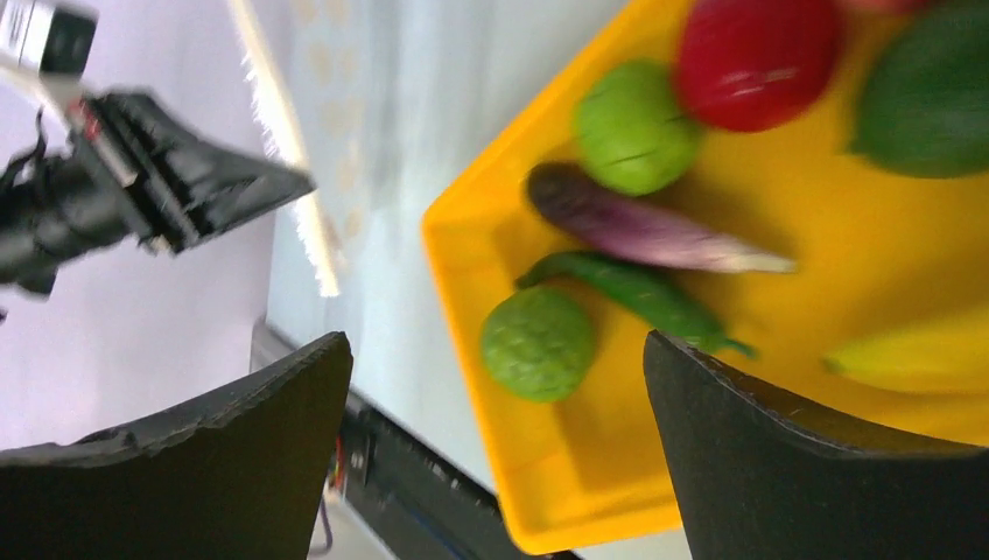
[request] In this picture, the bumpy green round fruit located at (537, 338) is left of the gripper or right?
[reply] right
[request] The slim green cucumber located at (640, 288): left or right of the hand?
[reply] right
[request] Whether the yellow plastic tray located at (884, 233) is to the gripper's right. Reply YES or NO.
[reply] YES
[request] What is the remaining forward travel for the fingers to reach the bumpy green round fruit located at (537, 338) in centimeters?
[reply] approximately 8.4 cm
